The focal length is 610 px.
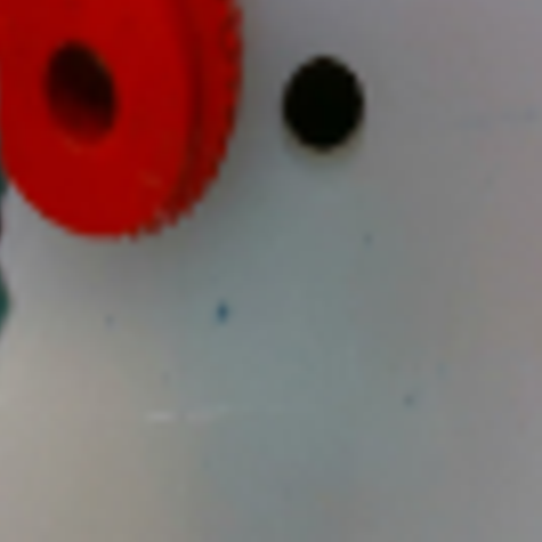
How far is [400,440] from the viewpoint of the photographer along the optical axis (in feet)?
1.123

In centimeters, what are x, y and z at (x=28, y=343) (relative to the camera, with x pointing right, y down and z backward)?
(-14.5, 4.3, -35.0)

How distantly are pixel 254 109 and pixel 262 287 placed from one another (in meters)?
0.094

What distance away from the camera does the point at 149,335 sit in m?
0.342

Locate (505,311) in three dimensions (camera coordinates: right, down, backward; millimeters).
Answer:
(130, 22, -324)

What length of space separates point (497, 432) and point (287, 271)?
0.157 m

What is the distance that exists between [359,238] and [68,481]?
0.779 ft

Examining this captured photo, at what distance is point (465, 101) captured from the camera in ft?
0.983

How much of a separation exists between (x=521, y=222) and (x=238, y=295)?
0.519ft

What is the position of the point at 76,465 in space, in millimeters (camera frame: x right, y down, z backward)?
(-123, 121, -364)

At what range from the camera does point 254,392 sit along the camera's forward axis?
1.124 feet

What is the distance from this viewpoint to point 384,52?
29.6 centimetres

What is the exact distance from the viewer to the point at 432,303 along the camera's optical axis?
327 millimetres

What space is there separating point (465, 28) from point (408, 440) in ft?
0.753

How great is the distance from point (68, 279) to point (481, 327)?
0.764ft

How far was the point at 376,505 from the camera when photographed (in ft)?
1.166

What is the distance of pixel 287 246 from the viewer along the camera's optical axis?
12.79 inches

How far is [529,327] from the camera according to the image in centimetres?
32.3
